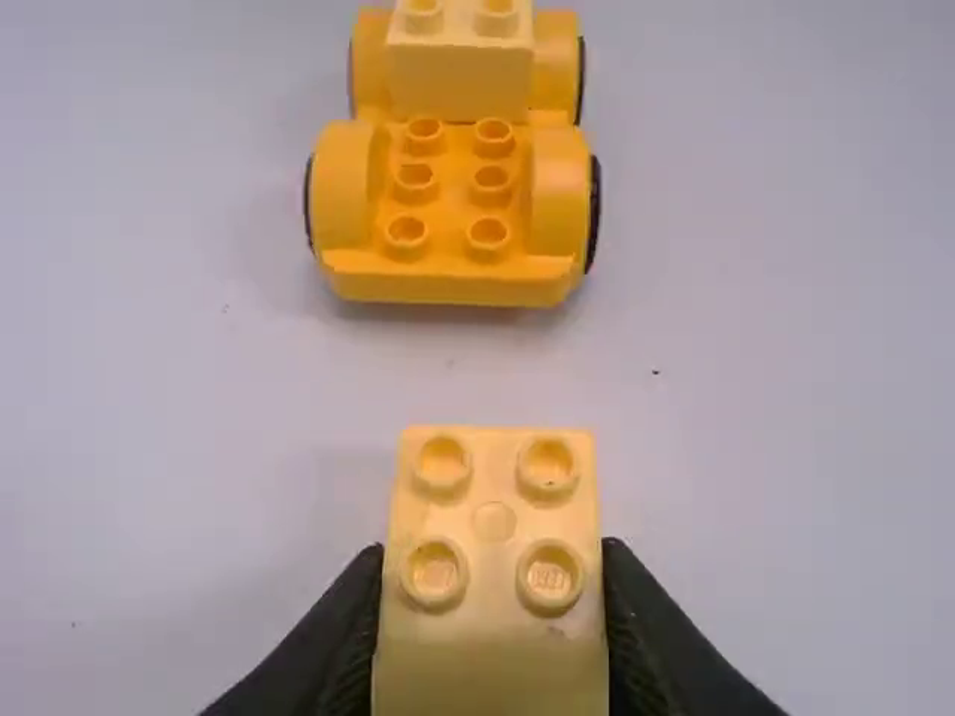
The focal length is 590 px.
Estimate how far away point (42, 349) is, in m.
0.127
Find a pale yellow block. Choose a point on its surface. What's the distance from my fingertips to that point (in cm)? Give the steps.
Where the fingertips would meet: pixel (493, 575), depth ~ 9.5 cm
Pale yellow block: pixel (493, 589), depth ~ 8.4 cm
Forward = object depth - fingertip depth = 8.4 - 9.5 = -1.1 cm
Right of the fingertips ~ 0.0 cm
Down from the fingertips ~ -0.2 cm
Distance = sqrt(forward**2 + right**2 + down**2) = sqrt((-1.1)**2 + 0.0**2 + (-0.2)**2) = 1.1 cm
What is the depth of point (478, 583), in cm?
8.5
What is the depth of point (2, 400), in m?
0.120
